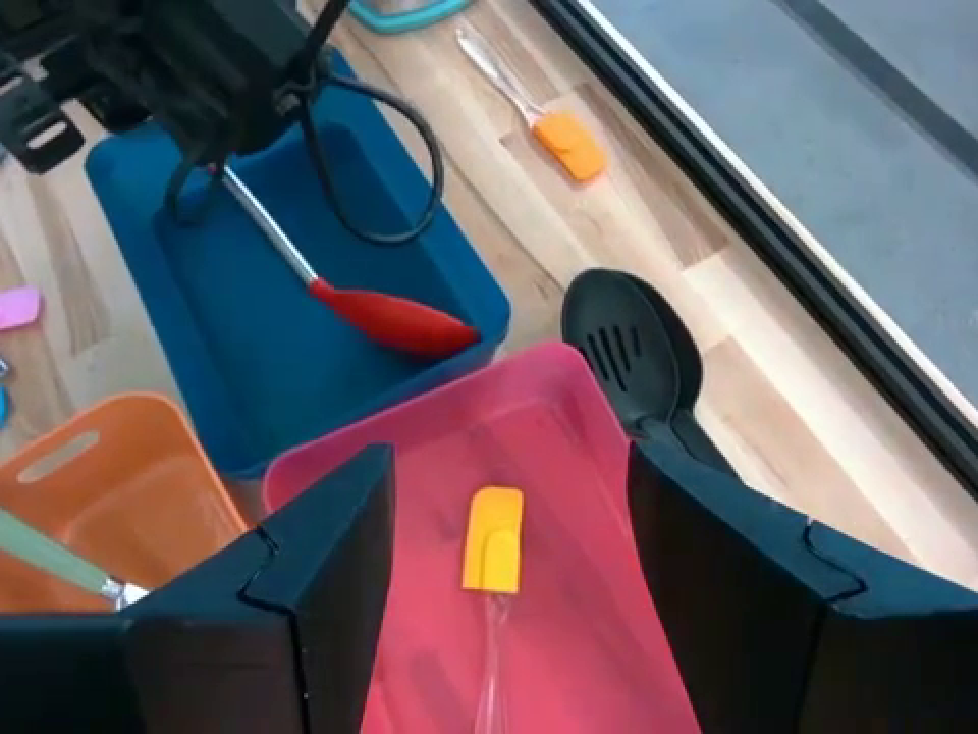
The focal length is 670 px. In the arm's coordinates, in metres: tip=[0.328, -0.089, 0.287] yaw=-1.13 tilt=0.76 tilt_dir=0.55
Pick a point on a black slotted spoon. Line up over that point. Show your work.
Black slotted spoon: pixel (632, 365)
Going straight down, the gripper lands at: (529, 592)
Gap right in the image: about 0.068 m
Gap up in the image: about 0.134 m
Image right, in the arm's axes = (cos(yaw), sin(yaw)) = (cos(-1.13), sin(-1.13)) = (0.427, -0.904)
Image up, in the arm's axes = (-sin(yaw), cos(yaw)) = (0.904, 0.427)
Move = gap right * image right + gap up * image up = 0.068 * (0.427, -0.904) + 0.134 * (0.904, 0.427) = (0.150, -0.004) m
Goal = tip + move = (0.328, -0.089) + (0.150, -0.004) = (0.478, -0.093) m
Length of the move = sqrt(0.150^2 + (-0.004)^2) = 0.150 m
Lined up before the move (within 0.02 m)? 0.150 >= 0.02, so no
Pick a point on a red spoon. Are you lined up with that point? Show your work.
Red spoon: pixel (367, 306)
Going straight down, the gripper lands at: (529, 592)
Gap right in the image: about -0.097 m
Gap up in the image: about 0.170 m
Image right, in the arm's axes = (cos(yaw), sin(yaw)) = (cos(-1.13), sin(-1.13)) = (0.427, -0.904)
Image up, in the arm's axes = (-sin(yaw), cos(yaw)) = (0.904, 0.427)
Move = gap right * image right + gap up * image up = -0.097 * (0.427, -0.904) + 0.170 * (0.904, 0.427) = (0.112, 0.160) m
Goal = tip + move = (0.328, -0.089) + (0.112, 0.160) = (0.440, 0.071) m
Length of the move = sqrt(0.112^2 + 0.160^2) = 0.195 m
Lined up (within 0.02 m)? 0.195 >= 0.02, so no
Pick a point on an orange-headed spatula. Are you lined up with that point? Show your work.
Orange-headed spatula: pixel (571, 145)
Going straight down, the gripper lands at: (529, 592)
Gap right in the image: about 0.040 m
Gap up in the image: about 0.310 m
Image right, in the arm's axes = (cos(yaw), sin(yaw)) = (cos(-1.13), sin(-1.13)) = (0.427, -0.904)
Image up, in the arm's axes = (-sin(yaw), cos(yaw)) = (0.904, 0.427)
Move = gap right * image right + gap up * image up = 0.040 * (0.427, -0.904) + 0.310 * (0.904, 0.427) = (0.297, 0.096) m
Goal = tip + move = (0.328, -0.089) + (0.297, 0.096) = (0.625, 0.007) m
Length of the move = sqrt(0.297^2 + 0.096^2) = 0.312 m
Lined up (within 0.02 m)? 0.312 >= 0.02, so no
